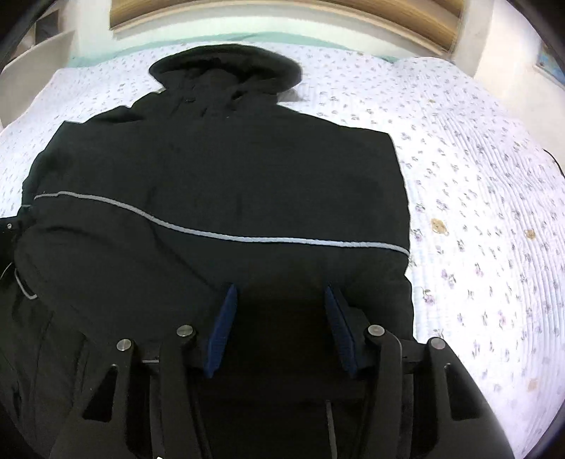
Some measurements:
> Tell me how far into the scene pixel (305, 402) sits, measured from the camera. Answer in inches. Leave out the unit.
3.8
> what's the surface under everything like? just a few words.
a white cloth with small floral print
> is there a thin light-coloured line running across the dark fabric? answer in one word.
yes
> distance from camera to the jacket at (219, 176)? Answer in inches. Leave out the unit.
5.9
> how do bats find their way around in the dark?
many bats make high-pitched calls and listen for the echoes.
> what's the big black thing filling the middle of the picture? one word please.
jacket
> How far into the scene is pixel (161, 98), counting from the camera? Answer in inches. Leave out the unit.
8.1
> Could you figure out which of pixel (140, 334) and pixel (250, 195) is farther away?
pixel (250, 195)
